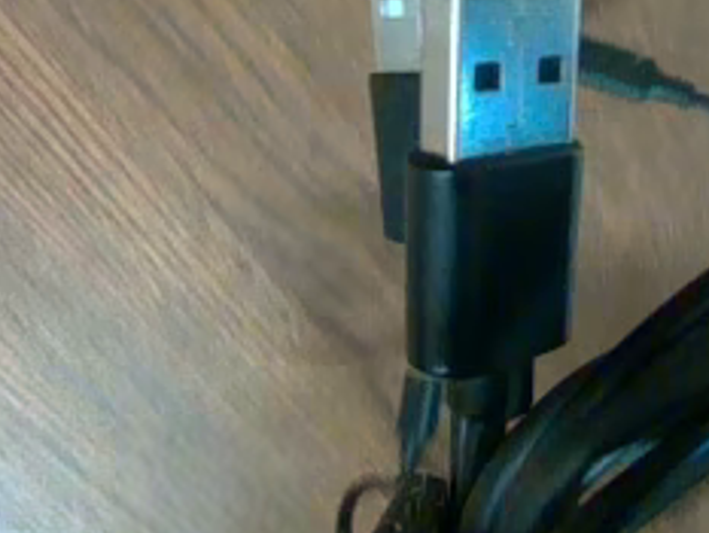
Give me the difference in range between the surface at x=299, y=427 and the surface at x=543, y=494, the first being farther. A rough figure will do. 18 cm
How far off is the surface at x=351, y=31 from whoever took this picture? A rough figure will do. 23 cm
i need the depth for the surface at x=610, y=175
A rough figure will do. 27 cm
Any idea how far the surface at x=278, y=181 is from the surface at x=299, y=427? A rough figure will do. 7 cm
